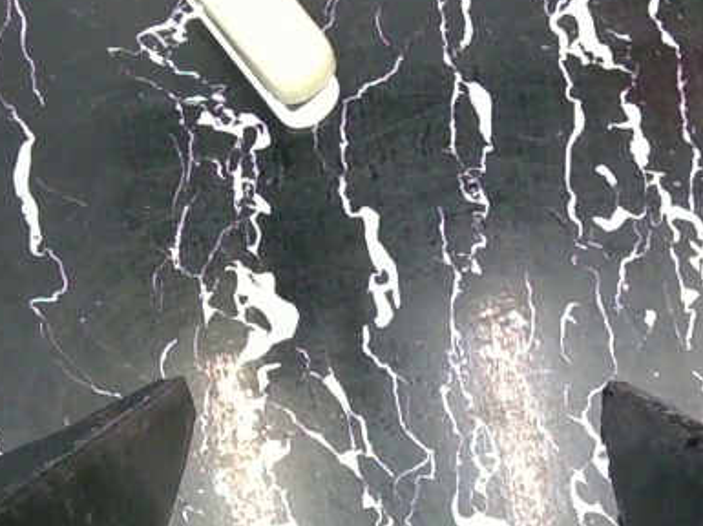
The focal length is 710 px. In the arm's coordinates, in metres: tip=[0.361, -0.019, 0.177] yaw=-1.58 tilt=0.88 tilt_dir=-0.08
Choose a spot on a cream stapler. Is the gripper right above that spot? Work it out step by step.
Cream stapler: at (258, 21)
Where the gripper would land: (361, 347)
Gap right in the picture ≈ -0.041 m
Gap up in the picture ≈ 0.122 m
Picture right, in the arm's axes = (cos(yaw), sin(yaw)) = (cos(-1.58), sin(-1.58)) = (-0.009, -1.000)
Picture up, in the arm's axes = (-sin(yaw), cos(yaw)) = (1.000, -0.009)
Move = gap right × picture right + gap up × picture up = -0.041 × (-0.009, -1.000) + 0.122 × (1.000, -0.009) = (0.122, 0.040) m
Target = tip + move = (0.361, -0.019) + (0.122, 0.040) = (0.483, 0.021) m
Length of the move = √(0.122² + 0.040²) = 0.128 m
Lined up (within 0.02 m)? 0.128 ≥ 0.02, so no
